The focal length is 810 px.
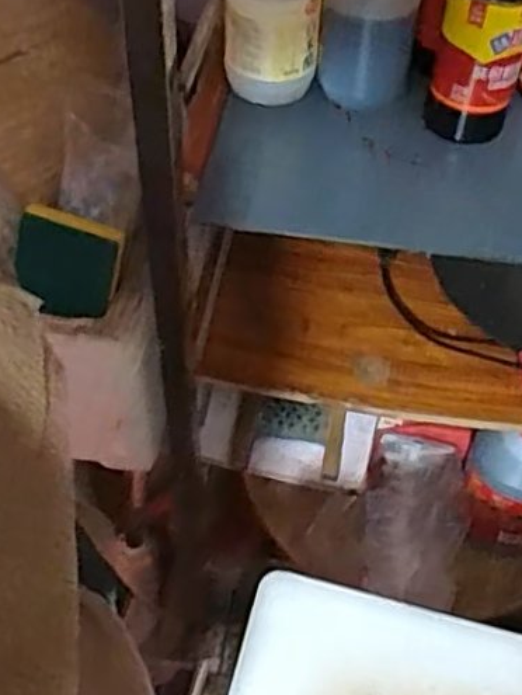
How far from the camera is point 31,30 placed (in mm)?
934

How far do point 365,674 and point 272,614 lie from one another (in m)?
0.084

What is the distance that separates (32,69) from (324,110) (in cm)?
38.5

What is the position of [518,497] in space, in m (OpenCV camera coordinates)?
(0.332, 0.191, 1.031)

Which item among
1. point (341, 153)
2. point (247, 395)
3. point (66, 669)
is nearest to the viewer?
point (66, 669)

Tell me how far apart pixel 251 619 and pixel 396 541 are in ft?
1.650

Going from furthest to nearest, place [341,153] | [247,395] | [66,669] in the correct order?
[247,395] → [341,153] → [66,669]

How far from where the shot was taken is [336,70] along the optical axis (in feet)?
2.377

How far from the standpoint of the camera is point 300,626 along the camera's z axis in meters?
0.652

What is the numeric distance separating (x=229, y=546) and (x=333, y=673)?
56.4cm

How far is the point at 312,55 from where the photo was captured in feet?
2.368

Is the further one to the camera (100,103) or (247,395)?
(247,395)

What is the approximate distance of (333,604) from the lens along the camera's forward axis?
660mm

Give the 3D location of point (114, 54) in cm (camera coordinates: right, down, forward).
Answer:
(-18.1, -36.8, 100.8)

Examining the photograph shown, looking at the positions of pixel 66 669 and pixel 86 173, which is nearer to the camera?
pixel 66 669

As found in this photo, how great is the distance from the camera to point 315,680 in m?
0.631

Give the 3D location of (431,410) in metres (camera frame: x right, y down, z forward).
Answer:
(0.205, 0.074, 0.960)

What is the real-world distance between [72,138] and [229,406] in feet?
1.221

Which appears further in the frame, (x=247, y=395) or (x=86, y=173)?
(x=247, y=395)

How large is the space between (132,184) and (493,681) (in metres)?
0.604

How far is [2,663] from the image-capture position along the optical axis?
26.0 centimetres

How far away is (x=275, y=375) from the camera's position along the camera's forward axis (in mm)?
953

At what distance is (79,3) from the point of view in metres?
1.008
